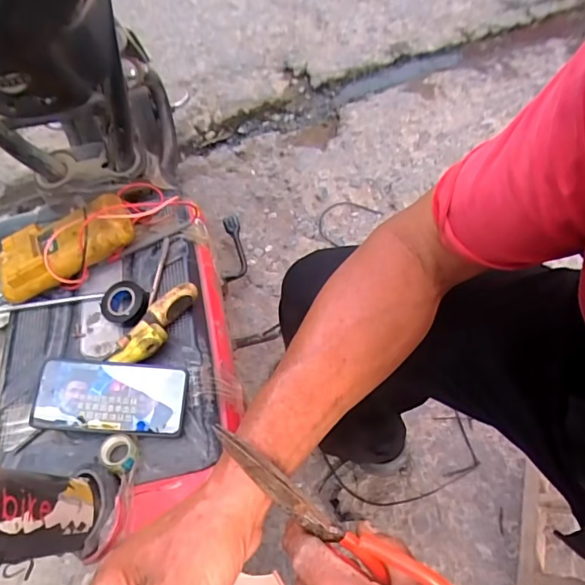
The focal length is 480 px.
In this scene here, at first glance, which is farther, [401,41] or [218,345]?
[401,41]

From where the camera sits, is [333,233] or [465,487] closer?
[465,487]

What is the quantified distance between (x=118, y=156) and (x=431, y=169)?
2.644 feet

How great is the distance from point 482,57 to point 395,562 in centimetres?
161.8

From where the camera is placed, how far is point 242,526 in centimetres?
28.9

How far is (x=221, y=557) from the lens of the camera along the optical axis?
0.903ft

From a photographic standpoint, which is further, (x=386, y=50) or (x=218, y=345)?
(x=386, y=50)

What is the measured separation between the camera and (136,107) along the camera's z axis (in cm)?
100.9

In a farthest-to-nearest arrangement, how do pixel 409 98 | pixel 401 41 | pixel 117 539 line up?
pixel 401 41
pixel 409 98
pixel 117 539

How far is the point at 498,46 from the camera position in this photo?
5.059 feet

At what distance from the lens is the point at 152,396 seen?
542 millimetres

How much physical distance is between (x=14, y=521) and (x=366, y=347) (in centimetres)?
27.5

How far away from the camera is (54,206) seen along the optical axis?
0.77 m

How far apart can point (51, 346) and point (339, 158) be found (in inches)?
36.24

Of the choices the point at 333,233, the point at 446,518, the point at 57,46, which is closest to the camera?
the point at 57,46

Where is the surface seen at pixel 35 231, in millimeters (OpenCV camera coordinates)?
(-355, -85, 665)

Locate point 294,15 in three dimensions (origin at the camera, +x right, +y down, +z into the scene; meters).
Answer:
(0.007, -0.941, 1.635)

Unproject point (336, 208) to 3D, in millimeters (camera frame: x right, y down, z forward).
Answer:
(113, -213, 1226)

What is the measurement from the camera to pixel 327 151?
1340mm

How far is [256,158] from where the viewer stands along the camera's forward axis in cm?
134.3

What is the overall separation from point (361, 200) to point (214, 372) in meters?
0.77

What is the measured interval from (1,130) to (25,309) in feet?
0.78

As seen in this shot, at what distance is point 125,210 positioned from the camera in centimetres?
62.3
